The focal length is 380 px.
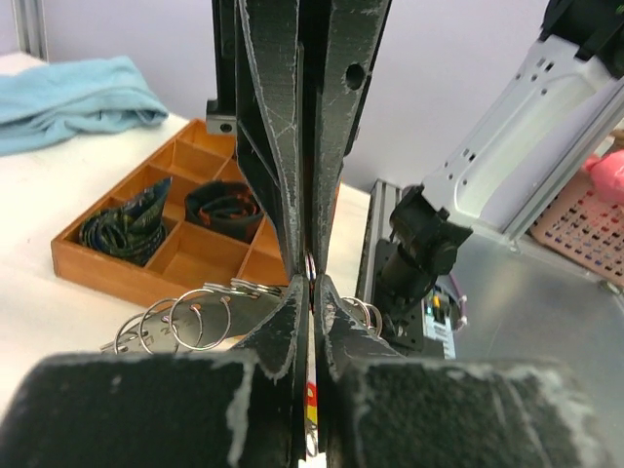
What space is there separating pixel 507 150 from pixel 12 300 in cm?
49.3

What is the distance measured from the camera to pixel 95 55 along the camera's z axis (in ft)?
2.392

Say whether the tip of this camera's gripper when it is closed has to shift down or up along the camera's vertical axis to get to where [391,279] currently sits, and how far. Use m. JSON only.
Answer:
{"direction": "down", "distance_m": 0.041}

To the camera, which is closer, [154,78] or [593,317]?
[593,317]

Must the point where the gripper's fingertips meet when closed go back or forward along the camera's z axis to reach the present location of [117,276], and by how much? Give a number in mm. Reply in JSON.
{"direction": "forward", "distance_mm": 212}

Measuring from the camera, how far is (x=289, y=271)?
6.01 inches

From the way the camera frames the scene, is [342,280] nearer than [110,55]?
Yes

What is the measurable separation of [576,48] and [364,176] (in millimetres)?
465

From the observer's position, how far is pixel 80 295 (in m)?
0.369

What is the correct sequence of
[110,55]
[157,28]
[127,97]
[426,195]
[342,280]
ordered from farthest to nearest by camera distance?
[110,55] → [157,28] → [127,97] → [342,280] → [426,195]

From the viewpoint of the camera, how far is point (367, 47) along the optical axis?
0.457 ft

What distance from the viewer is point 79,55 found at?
0.736 metres

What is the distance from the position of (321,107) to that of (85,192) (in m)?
0.447

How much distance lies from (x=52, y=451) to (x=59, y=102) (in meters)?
0.637

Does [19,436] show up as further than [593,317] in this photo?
No

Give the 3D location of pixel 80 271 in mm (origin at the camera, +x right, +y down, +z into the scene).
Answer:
(-230, 37, 365)

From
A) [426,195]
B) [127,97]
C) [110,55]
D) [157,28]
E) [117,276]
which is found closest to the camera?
[117,276]

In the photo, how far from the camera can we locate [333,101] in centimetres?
14.2

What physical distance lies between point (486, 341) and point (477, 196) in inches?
8.60

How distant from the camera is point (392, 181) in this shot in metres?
0.773

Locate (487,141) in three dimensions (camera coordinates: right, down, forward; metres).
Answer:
(0.173, -0.093, 0.387)

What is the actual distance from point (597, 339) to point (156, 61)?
35.82 inches

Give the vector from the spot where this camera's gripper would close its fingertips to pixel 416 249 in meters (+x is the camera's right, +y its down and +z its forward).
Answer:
(0.116, -0.001, 0.288)

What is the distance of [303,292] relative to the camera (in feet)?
0.414

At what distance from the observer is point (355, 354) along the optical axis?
77 millimetres

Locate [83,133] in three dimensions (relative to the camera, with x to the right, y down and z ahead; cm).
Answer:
(-35.4, -15.1, 56.9)

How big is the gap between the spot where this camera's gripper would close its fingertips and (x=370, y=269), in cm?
40.6
